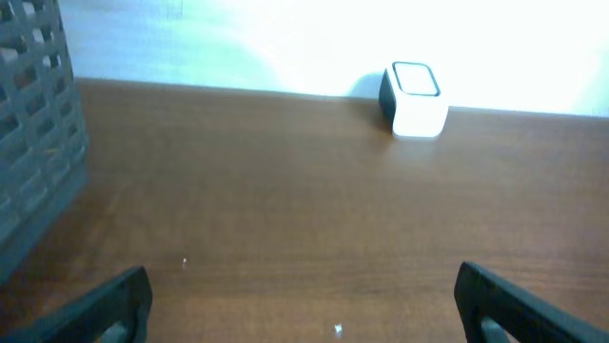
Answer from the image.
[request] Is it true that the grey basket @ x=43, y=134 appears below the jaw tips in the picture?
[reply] No.
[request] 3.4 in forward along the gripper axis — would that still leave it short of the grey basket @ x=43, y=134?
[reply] yes
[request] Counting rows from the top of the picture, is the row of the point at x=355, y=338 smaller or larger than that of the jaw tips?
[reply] The row number is larger for the point at x=355, y=338.
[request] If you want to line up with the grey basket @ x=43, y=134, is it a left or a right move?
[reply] Should be left.
